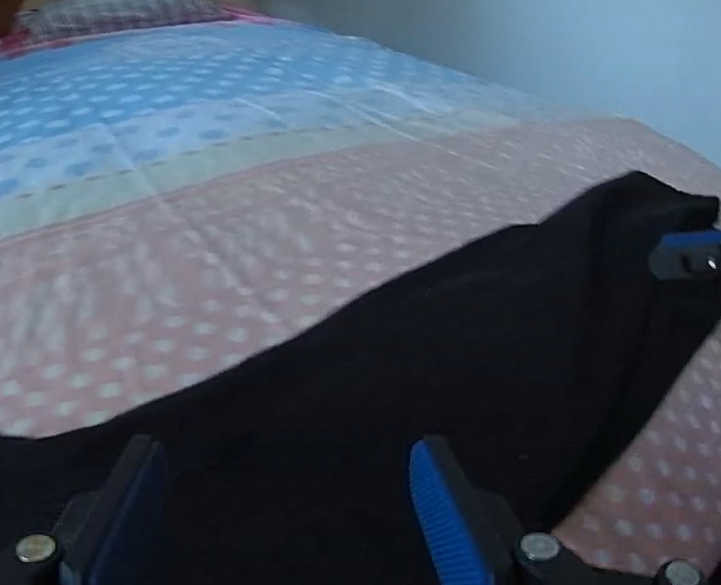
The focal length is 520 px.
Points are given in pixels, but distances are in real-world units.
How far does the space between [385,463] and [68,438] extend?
0.13 m

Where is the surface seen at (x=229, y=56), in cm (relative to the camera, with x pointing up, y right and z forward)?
(44.8, -23.3, 88.1)

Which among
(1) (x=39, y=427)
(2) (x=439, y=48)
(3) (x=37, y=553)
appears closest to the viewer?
(3) (x=37, y=553)

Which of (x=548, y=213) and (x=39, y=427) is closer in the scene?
(x=39, y=427)

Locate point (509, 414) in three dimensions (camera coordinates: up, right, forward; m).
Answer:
(-0.057, 0.072, 0.235)

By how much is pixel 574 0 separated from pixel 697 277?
161.0cm

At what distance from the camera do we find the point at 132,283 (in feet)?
0.98

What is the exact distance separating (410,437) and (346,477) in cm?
3.5

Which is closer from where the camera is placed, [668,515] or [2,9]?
[668,515]

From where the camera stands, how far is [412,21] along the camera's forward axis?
200.0 cm

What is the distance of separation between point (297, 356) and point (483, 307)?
11.3cm

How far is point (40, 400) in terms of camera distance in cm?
21.7

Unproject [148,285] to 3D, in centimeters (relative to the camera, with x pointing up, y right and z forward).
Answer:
(0.5, -13.0, 30.0)

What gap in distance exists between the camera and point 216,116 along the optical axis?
0.57 metres

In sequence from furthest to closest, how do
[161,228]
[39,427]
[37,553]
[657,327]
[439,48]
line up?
[439,48] → [161,228] → [657,327] → [39,427] → [37,553]

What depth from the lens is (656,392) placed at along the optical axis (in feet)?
0.87

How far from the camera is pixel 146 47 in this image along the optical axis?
0.99m

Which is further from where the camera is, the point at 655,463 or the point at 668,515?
the point at 655,463

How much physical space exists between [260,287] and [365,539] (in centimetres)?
17.4

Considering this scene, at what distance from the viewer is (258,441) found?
0.20 meters

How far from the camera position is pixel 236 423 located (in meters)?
0.21

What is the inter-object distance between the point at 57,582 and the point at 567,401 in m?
0.24

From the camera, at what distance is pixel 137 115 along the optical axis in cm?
57.0
